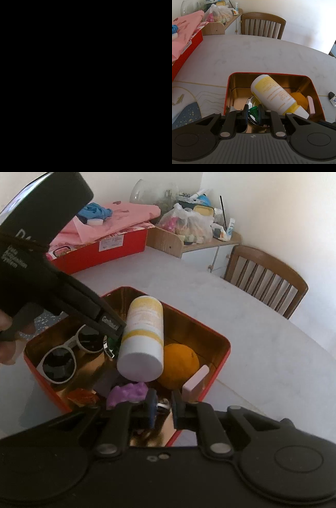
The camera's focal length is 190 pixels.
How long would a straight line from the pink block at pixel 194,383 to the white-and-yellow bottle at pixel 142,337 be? 70 mm
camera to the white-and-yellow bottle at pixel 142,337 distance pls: 181 mm
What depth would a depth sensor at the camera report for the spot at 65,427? 67 mm
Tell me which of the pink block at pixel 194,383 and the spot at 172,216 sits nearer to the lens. the pink block at pixel 194,383
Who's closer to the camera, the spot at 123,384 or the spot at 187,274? the spot at 123,384
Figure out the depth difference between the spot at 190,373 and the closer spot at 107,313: 83 mm
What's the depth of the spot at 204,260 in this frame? 734 mm
